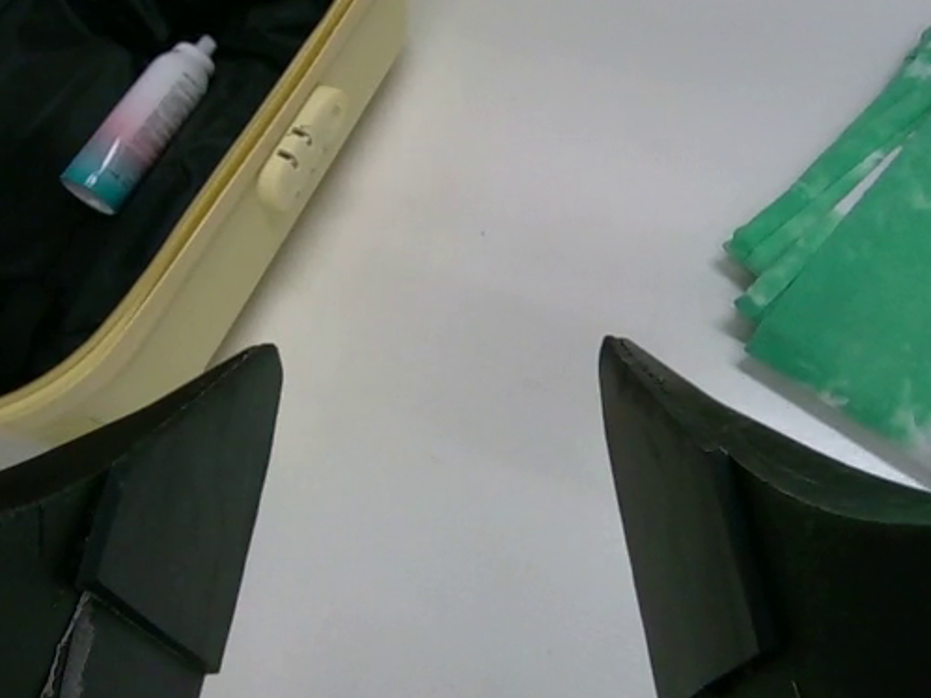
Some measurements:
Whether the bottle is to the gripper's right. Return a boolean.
false
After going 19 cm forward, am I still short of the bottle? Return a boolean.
true
